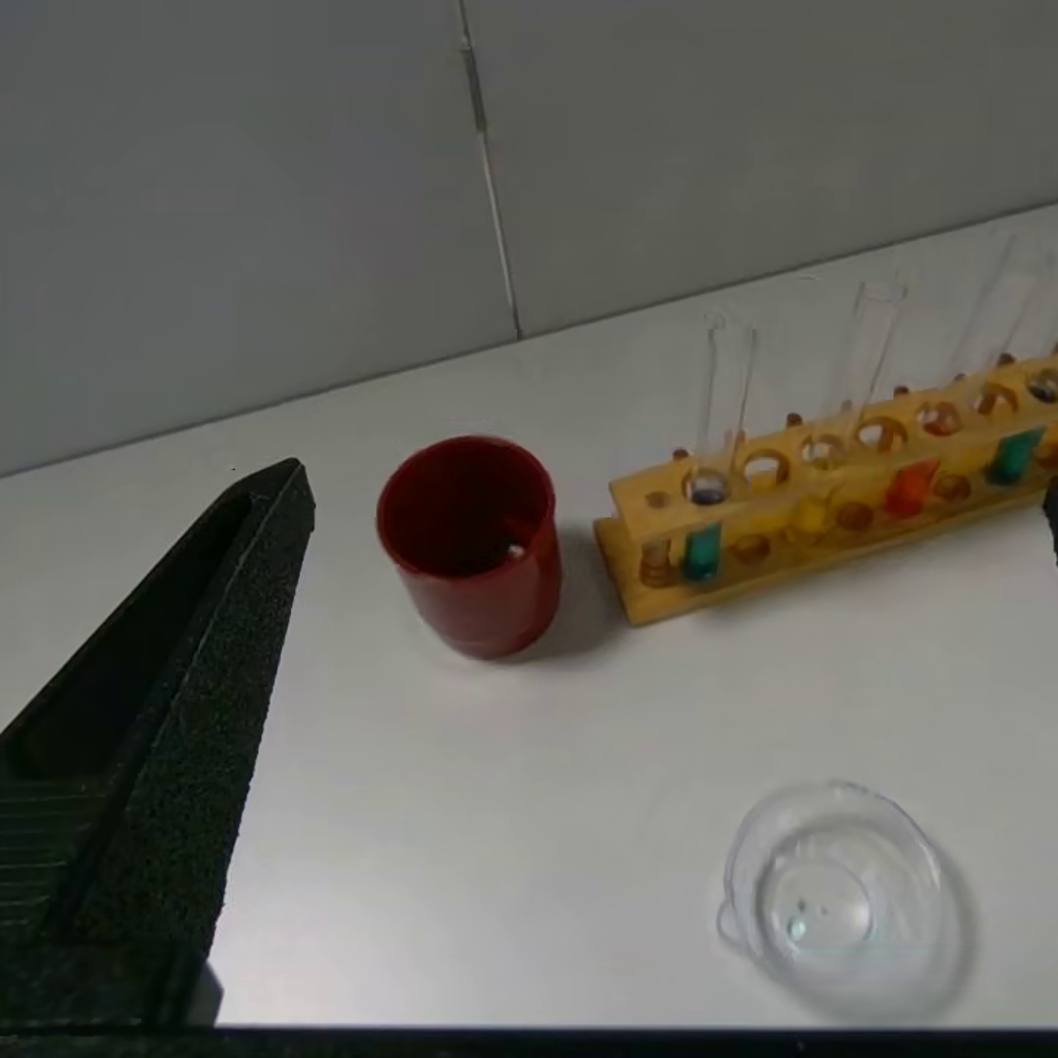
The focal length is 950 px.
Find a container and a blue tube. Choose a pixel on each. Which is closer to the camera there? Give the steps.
Container: at (841, 898), depth ≈ 42.1 cm
Blue tube: at (704, 551), depth ≈ 48.0 cm
Compare the depths: 42.1 < 48.0
Closer: container
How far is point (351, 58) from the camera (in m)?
0.444
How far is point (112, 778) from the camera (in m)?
0.075
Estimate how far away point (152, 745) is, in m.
0.079
